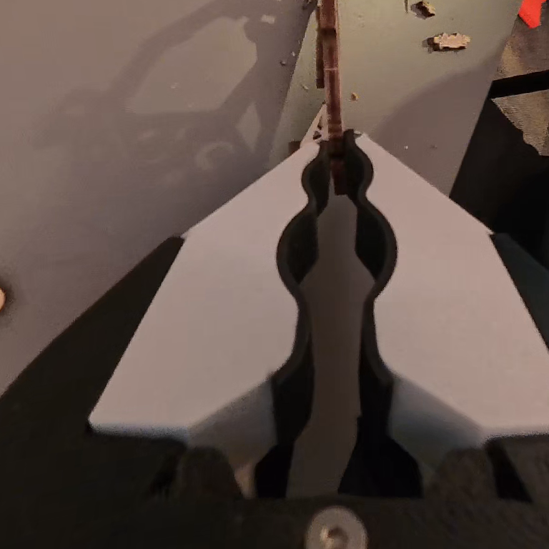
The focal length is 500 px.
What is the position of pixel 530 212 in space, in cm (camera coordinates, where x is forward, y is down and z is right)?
(28.4, -3.8, 15.6)

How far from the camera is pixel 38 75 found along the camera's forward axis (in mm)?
121

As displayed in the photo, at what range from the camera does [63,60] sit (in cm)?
12.4

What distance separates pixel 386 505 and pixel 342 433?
0.477 feet

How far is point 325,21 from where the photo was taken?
4.96 inches

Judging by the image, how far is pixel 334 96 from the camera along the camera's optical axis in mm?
129

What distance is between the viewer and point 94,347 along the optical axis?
0.264ft

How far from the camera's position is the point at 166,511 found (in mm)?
58

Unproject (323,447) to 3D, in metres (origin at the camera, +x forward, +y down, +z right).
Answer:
(0.191, 0.059, 0.019)

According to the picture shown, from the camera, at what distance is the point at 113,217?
0.447 ft

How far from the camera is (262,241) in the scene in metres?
0.10

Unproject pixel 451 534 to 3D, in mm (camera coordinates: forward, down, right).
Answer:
(53, 25, 18)

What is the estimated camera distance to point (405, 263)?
8.7 cm
